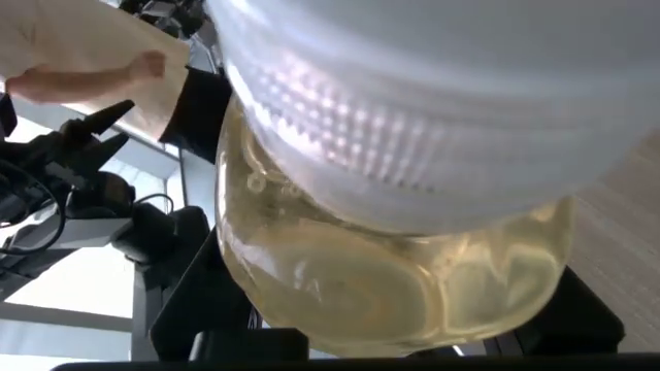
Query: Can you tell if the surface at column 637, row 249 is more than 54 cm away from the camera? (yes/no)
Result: No
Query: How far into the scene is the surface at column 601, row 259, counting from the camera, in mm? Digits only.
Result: 343
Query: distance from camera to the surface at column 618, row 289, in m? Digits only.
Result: 0.323
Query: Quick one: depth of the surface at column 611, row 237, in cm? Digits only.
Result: 34.7
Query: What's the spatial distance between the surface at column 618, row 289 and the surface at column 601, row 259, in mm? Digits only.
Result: 31
